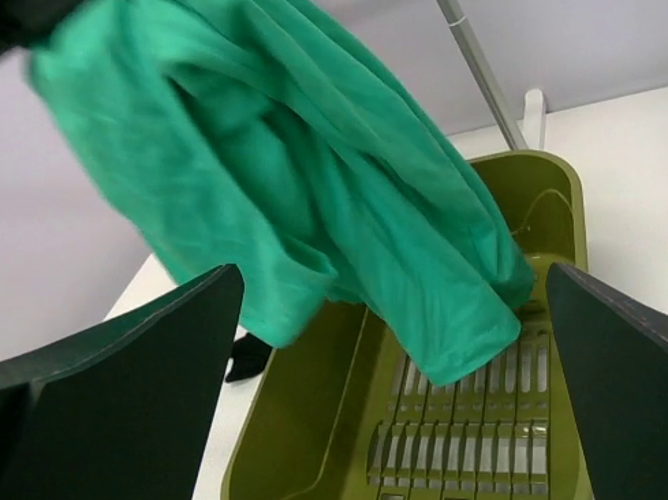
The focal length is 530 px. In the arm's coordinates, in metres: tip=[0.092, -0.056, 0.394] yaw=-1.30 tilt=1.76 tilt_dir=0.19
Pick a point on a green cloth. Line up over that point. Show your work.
Green cloth: pixel (223, 112)
Going straight down, the gripper lands: below the picture
Gap right in the picture: about -0.094 m
Gap up in the picture: about 0.151 m
Picture right, in the arm's axes = (cos(yaw), sin(yaw)) = (cos(-1.30), sin(-1.30)) = (0.267, -0.964)
Picture up, in the arm's axes = (-sin(yaw), cos(yaw)) = (0.964, 0.267)
Move = gap right * picture right + gap up * picture up = -0.094 * (0.267, -0.964) + 0.151 * (0.964, 0.267) = (0.120, 0.131) m
New position = tip + move = (0.092, -0.056) + (0.120, 0.131) = (0.212, 0.075) m
Length of the move = sqrt(0.120^2 + 0.131^2) = 0.178 m
Lined up to begin with (within 0.02 m)? 0.178 >= 0.02, so no
